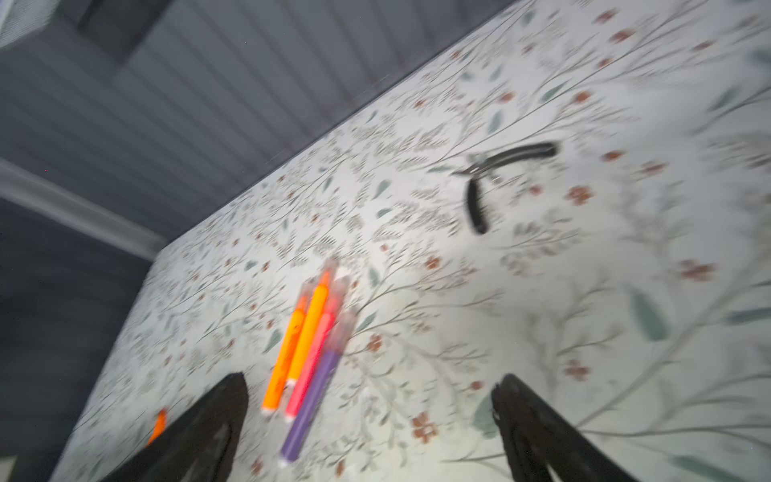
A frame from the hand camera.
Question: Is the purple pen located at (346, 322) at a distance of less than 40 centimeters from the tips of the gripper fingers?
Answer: yes

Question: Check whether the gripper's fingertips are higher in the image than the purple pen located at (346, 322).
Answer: No.

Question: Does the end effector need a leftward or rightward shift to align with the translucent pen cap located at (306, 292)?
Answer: That's left.

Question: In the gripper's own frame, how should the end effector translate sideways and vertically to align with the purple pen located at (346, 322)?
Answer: Go 2.3 centimeters left and 11.0 centimeters down.

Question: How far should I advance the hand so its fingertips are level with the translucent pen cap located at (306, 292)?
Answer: 21.0 centimeters in the pointing direction.

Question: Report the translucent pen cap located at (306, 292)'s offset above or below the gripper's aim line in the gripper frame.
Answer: Move 12.3 centimeters down.

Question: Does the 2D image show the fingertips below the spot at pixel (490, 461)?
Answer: No.

